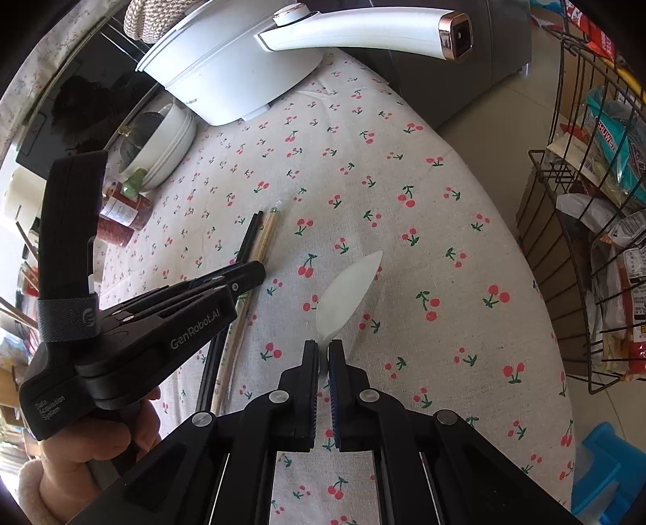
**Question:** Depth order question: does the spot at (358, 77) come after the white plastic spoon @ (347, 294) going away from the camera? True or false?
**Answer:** True.

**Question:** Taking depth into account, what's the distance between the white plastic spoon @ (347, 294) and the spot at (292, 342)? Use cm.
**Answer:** Looks like 5.5 cm.

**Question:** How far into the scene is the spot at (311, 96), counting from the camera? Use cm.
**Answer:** Close to 25.8 cm.

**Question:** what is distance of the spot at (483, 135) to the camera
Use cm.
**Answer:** Looks like 46.5 cm.

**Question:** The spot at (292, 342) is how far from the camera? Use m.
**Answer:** 0.161 m or so.

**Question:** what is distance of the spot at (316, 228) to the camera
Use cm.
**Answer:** Somewhere near 18.6 cm.

